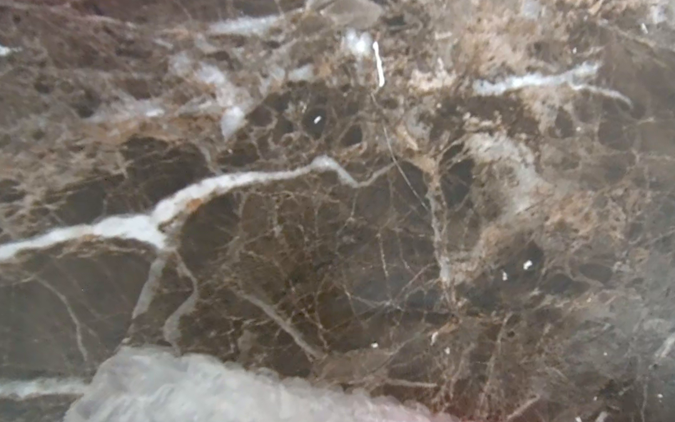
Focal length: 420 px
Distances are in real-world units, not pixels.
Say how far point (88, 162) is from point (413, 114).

About 0.095 m

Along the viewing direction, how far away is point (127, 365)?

About 0.126 m

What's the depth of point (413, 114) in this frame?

About 0.133 m

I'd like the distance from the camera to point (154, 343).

About 0.126 m

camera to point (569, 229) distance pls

About 0.140 m

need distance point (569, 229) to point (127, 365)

About 0.146 m

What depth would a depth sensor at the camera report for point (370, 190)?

About 0.132 m

